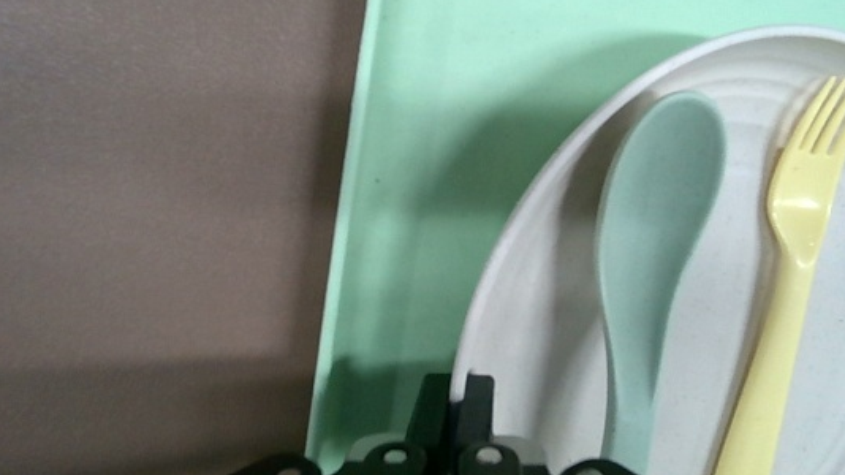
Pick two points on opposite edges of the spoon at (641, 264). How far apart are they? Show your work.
Real span ≈ 8.1 cm
Opposite edges: (609, 389), (686, 91)
Span in pixels = √((686 - 609)² + (389 - 91)²) = 308 px
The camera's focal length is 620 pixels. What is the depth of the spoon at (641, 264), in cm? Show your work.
Distance from the camera = focal length × real span / span in pixels = 620 × 8.1 / 308 = 16.3 cm
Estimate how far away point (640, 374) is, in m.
0.166
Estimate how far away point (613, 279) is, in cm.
15.8
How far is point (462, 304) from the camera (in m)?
0.171
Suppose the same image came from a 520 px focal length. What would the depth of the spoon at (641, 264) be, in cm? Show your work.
Distance from the camera = focal length × real span / span in pixels = 520 × 8.1 / 308 = 13.7 cm
